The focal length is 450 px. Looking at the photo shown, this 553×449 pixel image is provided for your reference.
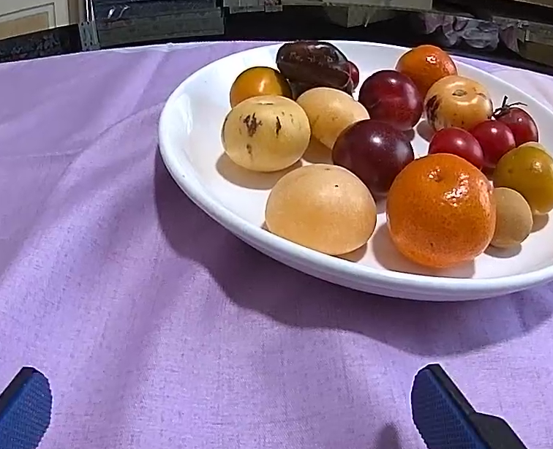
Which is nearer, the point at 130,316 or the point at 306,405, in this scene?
the point at 306,405

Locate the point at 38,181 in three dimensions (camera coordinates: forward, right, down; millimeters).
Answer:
(251, -147, -28)

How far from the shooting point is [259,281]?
0.193 m

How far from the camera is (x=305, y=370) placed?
0.161m

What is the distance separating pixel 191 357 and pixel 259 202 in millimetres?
90

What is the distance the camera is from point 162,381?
0.155 metres

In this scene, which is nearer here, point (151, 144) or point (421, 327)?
point (421, 327)

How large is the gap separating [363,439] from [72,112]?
31.5 centimetres

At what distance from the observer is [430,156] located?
184mm

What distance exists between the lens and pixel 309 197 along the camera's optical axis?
179 mm

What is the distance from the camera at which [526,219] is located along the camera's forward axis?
0.192m

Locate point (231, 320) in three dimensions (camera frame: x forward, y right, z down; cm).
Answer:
(17.8, -1.8, 3.9)

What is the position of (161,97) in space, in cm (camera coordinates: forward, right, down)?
(34.5, -9.1, -10.3)

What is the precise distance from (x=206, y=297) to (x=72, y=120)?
0.216 m

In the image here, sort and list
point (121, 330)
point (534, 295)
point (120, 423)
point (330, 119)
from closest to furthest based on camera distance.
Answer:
1. point (120, 423)
2. point (121, 330)
3. point (534, 295)
4. point (330, 119)

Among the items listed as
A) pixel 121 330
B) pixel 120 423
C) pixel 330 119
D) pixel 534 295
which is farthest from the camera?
pixel 330 119

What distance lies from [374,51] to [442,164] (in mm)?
198

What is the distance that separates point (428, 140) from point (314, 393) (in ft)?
0.632

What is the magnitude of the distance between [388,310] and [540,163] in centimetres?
11.4

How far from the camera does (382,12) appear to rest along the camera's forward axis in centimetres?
127.5

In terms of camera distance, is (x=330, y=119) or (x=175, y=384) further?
(x=330, y=119)

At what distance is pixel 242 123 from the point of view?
217mm

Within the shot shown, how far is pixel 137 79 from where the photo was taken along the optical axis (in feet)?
1.242
